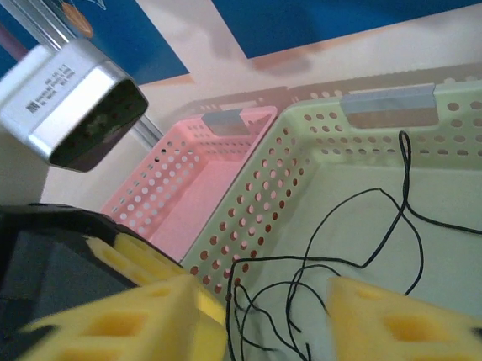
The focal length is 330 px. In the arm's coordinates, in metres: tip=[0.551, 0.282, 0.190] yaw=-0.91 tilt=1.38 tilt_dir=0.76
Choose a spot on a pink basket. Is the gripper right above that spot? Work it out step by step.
Pink basket: at (202, 199)
Where the gripper would land: below the picture
Offset right in the picture ≈ -0.185 m
Offset up in the picture ≈ 0.280 m
Picture right, in the arm's axes = (cos(yaw), sin(yaw)) = (cos(-0.91), sin(-0.91)) = (0.614, -0.790)
Picture up, in the arm's axes = (-sin(yaw), cos(yaw)) = (0.790, 0.614)
Move = offset right * picture right + offset up * picture up = -0.185 * (0.614, -0.790) + 0.280 * (0.790, 0.614) = (0.108, 0.318) m
New position = tip + move = (0.551, 0.282) + (0.108, 0.318) = (0.659, 0.600) m
Distance to move = sqrt(0.108^2 + 0.318^2) = 0.336 m
Lined up (within 0.02 m)? 0.336 >= 0.02, so no
